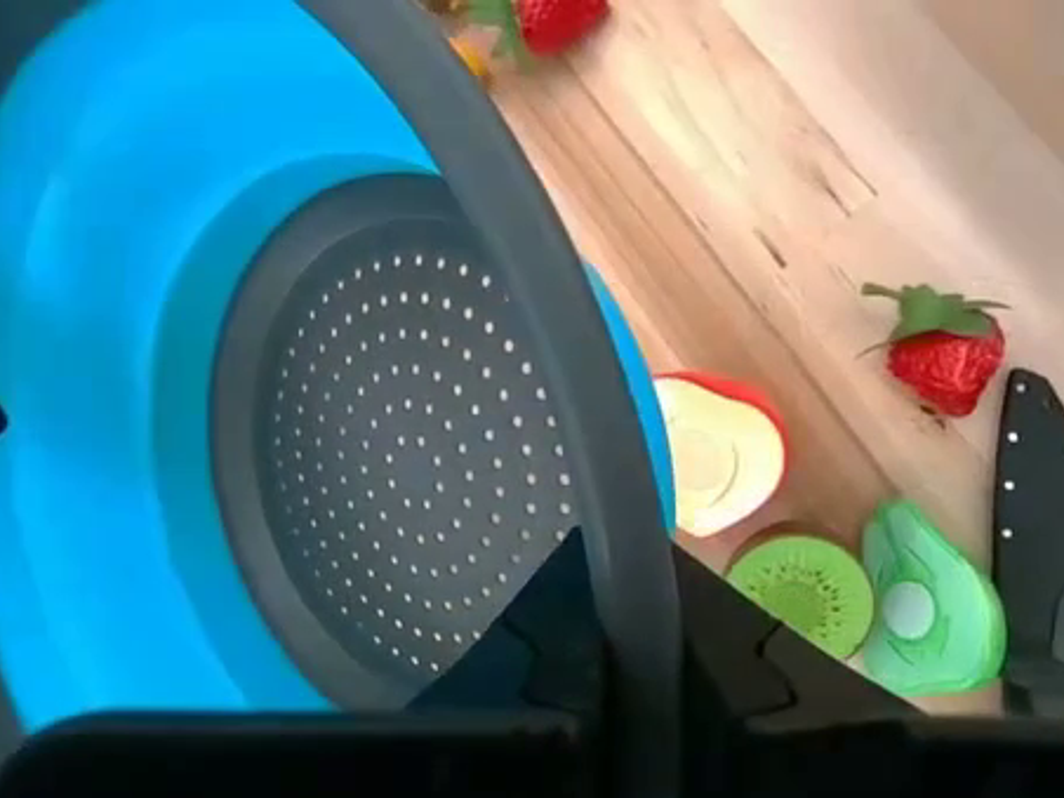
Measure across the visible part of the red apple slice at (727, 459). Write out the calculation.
True size: about 4.9 cm
Edges: (715, 378), (738, 522)
Size in the image = sqrt((738 - 715)^2 + (522 - 378)^2) = 146 px
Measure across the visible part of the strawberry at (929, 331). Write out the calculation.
True size: about 3.0 cm
Edges: (915, 392), (939, 294)
Size in the image = sqrt((939 - 915)^2 + (392 - 294)^2) = 101 px
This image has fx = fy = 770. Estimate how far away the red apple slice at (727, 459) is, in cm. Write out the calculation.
Distance from the camera = focal length * true size / size in the image = 770 * 4.9 / 146 = 25.8 cm
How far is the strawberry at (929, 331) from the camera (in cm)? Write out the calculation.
Distance from the camera = focal length * true size / size in the image = 770 * 3.0 / 101 = 22.9 cm
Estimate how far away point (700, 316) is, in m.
0.283
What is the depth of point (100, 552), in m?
0.193
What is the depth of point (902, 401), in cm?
25.5
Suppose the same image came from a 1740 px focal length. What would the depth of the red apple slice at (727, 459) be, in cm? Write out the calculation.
Distance from the camera = focal length * true size / size in the image = 1740 * 4.9 / 146 = 58.4 cm
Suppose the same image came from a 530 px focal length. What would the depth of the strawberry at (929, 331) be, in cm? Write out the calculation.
Distance from the camera = focal length * true size / size in the image = 530 * 3.0 / 101 = 15.7 cm
